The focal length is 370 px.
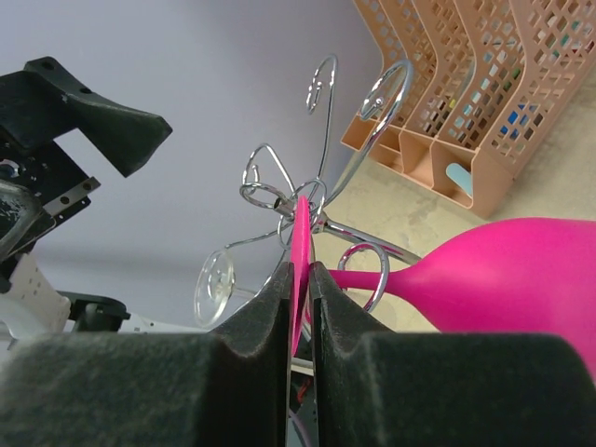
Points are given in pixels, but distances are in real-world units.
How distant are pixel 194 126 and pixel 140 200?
7.80 inches

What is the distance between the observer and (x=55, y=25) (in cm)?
61.8

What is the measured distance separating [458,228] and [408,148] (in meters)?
0.156

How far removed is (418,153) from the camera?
0.611m

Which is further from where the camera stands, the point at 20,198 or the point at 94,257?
the point at 94,257

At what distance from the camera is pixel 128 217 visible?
30.99 inches

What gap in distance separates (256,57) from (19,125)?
0.568 meters

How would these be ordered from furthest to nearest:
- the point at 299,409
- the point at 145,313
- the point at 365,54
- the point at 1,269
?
the point at 145,313, the point at 365,54, the point at 299,409, the point at 1,269

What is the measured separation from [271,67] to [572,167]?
565 millimetres

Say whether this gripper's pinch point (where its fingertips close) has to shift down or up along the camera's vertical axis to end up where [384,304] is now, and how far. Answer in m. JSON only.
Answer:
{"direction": "down", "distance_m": 0.109}

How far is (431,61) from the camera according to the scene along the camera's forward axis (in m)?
0.647

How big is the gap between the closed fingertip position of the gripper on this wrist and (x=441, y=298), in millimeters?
69

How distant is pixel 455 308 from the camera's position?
0.545ft

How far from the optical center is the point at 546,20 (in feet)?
1.347

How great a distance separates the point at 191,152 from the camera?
77.0cm

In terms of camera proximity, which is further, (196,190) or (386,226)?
(196,190)

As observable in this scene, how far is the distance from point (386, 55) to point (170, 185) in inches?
20.11

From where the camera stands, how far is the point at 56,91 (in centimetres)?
25.4

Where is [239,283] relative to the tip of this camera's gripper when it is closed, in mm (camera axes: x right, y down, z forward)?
(-164, 125, 790)

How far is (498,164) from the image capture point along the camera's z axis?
0.471 metres

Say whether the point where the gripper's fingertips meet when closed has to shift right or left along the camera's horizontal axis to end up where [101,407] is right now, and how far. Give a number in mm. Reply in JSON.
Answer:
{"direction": "left", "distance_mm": 16}

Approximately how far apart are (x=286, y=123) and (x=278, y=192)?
58.9cm

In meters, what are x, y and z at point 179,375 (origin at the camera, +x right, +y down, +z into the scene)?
(-0.011, 0.013, 0.033)

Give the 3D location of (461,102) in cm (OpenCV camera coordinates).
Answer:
(22.2, -17.8, 51.3)

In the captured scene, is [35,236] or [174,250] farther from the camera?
[174,250]

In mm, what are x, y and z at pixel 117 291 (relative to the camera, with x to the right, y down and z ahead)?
(-437, 149, 851)

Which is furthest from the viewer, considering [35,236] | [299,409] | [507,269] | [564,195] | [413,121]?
[299,409]
